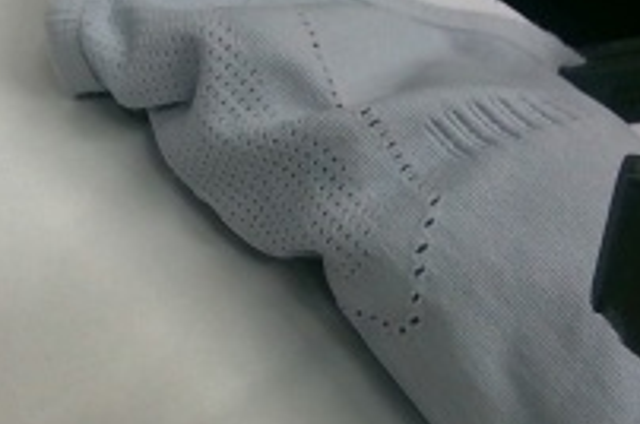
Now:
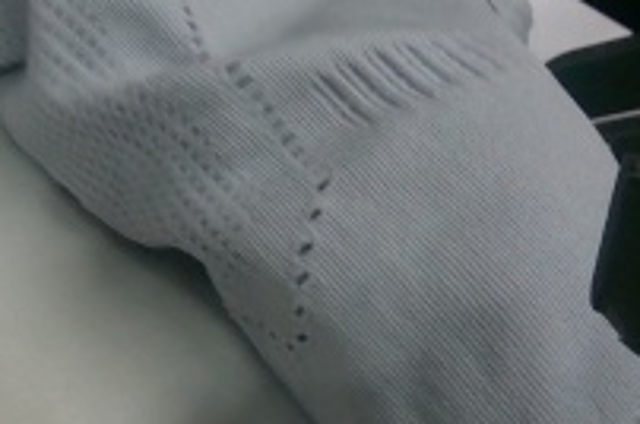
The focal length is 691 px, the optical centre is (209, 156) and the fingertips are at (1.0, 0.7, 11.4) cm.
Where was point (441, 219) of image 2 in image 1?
[529, 229]
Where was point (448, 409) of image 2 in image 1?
[535, 373]
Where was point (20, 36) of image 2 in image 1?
[188, 81]
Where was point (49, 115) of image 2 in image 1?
[211, 145]
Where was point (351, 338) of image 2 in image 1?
[458, 317]
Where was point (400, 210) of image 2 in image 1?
[496, 221]
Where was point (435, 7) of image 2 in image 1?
[517, 72]
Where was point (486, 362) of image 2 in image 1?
[566, 337]
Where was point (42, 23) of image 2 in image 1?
[214, 74]
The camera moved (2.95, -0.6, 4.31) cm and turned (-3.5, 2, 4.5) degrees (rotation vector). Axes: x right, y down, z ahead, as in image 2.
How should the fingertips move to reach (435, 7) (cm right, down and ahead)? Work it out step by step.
Match in image 1: (517, 72)
Lens distortion: small
With the camera's turn undone = (517, 72) rotated by (3.5, -2, -4.5) degrees = (482, 7)
Parallax in x = 482 - 435 = 47 px
Pixels from centre = 482 - 209 = 273 px
Depth = (focal length * move right - pixels from centre * move ahead) / parallax = (691 * 2.95 - 273 * 4.31) / 47 = (2038.45 - 1176.63) / 47 = 861.82 / 47 = 18.3 cm
Right of the camera = (x - centre x) * depth / focal length = (435 - 209) * 18.3 / 691 = 6.0 cm
Down from the camera = (y - centre y) * depth / focal length = (7 - 156) * 18.3 / 691 = -3.9 cm
Offset = (right, down, depth) - fingertips = (6.0, -3.9, 18.3) - (1.0, 0.7, 11.4) = (5.0, -4.6, 6.9) cm
Between the fingers? no
